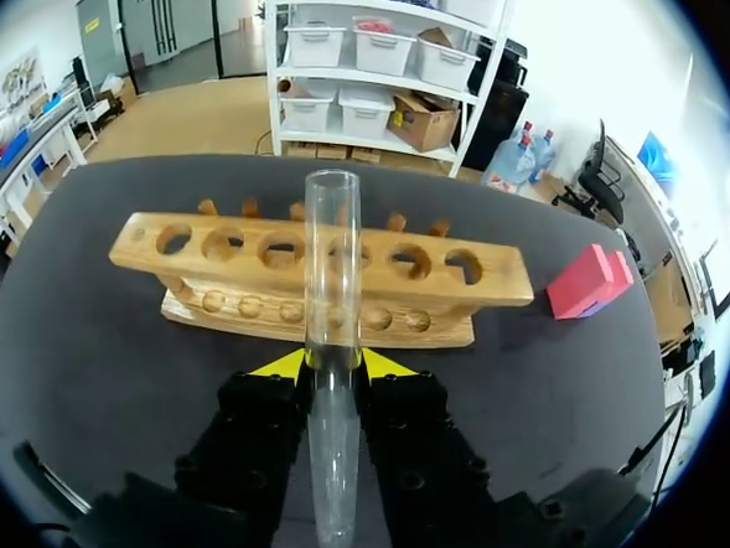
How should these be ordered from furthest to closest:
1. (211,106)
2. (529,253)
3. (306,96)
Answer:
(211,106) → (306,96) → (529,253)

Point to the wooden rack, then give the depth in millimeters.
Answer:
[228,275], 106 millimeters

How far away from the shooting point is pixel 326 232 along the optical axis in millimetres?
98

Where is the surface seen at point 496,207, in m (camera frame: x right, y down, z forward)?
(0.168, -0.081, 0.296)

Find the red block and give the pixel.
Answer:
(585,282)

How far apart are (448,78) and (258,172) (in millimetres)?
1261

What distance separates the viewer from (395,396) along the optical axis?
7.1cm

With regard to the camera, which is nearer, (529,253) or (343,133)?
(529,253)

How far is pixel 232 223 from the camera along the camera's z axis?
119mm

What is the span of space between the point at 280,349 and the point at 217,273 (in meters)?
0.09

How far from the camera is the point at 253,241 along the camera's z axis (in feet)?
0.38

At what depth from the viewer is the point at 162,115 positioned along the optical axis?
167.6 centimetres

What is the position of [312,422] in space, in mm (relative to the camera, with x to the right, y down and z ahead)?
(-18, 56, 86)

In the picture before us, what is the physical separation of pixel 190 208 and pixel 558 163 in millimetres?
2756

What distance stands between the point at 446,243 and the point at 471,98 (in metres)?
1.43

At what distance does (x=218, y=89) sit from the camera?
2.02m

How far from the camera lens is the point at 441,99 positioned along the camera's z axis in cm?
129.6

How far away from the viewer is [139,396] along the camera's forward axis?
12.7 cm

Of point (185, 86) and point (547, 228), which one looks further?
point (185, 86)
